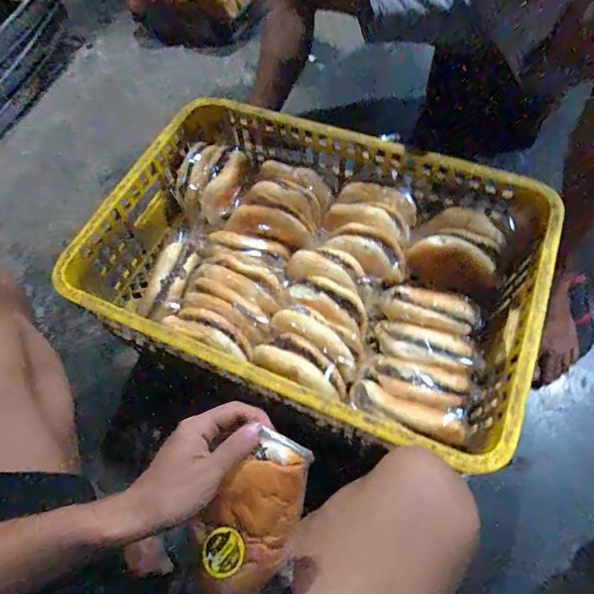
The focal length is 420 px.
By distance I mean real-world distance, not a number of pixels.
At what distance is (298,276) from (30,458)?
1.359ft

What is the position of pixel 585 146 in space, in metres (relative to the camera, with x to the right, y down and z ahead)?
(0.556, -0.291, 0.812)

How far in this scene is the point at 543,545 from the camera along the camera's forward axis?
0.668m

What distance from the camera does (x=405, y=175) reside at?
0.695 m

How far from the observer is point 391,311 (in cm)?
62.5

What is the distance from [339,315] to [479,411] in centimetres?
22.7

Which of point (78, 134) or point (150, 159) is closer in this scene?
point (150, 159)

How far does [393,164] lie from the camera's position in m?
0.700

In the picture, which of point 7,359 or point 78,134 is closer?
point 7,359

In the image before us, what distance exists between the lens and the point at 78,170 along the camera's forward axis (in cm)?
97.9

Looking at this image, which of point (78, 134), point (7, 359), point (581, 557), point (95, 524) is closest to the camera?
point (95, 524)

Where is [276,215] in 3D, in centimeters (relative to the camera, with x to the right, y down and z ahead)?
(-3.6, -14.1, 72.8)

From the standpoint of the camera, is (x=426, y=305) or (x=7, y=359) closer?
(x=7, y=359)

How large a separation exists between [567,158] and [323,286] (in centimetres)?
58.6

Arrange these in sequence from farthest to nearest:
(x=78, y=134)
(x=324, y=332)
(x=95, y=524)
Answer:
(x=78, y=134), (x=324, y=332), (x=95, y=524)

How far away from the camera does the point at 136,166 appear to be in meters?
0.676

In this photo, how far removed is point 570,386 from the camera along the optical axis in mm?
782

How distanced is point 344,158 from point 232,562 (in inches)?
24.21

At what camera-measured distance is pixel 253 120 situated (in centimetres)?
75.3

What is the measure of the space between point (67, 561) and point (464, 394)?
46.7 cm

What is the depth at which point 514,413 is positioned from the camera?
467 millimetres

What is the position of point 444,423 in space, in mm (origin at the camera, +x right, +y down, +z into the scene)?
(181, 156, 516)

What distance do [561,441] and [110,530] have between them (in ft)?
2.466
